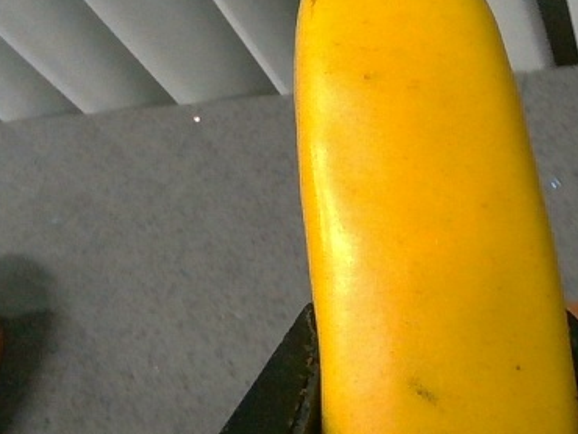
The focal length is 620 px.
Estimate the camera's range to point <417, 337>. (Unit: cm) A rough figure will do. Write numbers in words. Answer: seven centimetres
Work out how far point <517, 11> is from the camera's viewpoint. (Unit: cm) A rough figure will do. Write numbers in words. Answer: thirty-eight centimetres
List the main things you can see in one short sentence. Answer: A long, smooth yellow-orange object that looks like a banana, a grey speckled surface, pale ridged panels, and dark gripper parts are in view.
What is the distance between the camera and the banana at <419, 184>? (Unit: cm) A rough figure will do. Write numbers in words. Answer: seven centimetres
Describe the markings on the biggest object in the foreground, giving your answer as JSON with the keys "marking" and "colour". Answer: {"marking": "small scattered specks and a smudge near the bottom", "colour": "dark brown"}
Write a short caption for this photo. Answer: A glossy yellow-orange, banana-like object looms close to the camera above a grey surface.
